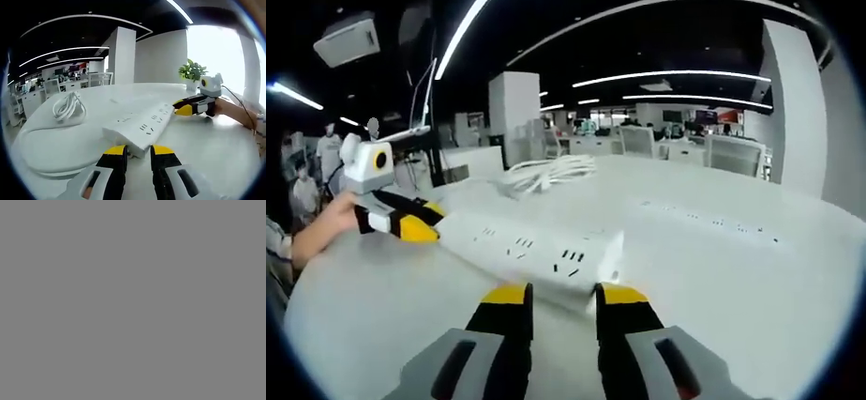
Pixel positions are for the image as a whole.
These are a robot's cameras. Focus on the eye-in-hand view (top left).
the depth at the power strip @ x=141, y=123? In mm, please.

138 mm

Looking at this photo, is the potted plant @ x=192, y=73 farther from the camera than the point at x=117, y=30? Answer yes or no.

no

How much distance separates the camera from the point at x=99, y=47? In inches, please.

145.0 in

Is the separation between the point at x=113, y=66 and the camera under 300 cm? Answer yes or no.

yes

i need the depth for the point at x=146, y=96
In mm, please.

433 mm

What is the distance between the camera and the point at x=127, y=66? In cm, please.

255.7 cm

